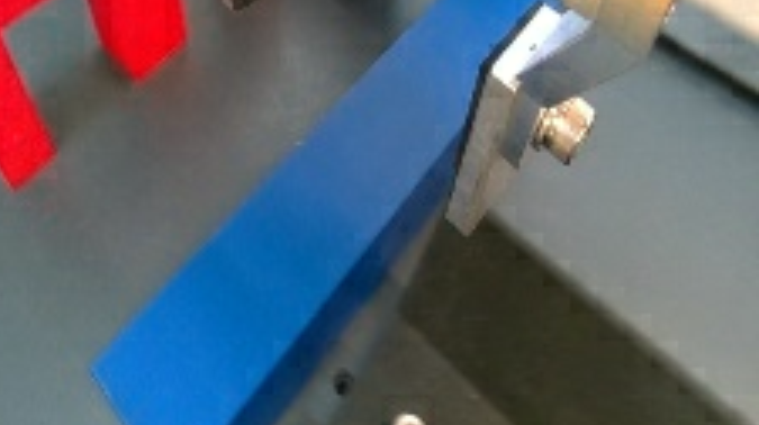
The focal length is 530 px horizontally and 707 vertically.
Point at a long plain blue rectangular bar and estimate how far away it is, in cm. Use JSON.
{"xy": [217, 355], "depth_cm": 14.7}
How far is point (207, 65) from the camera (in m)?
0.248
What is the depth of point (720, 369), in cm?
18.6
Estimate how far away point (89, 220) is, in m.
0.208
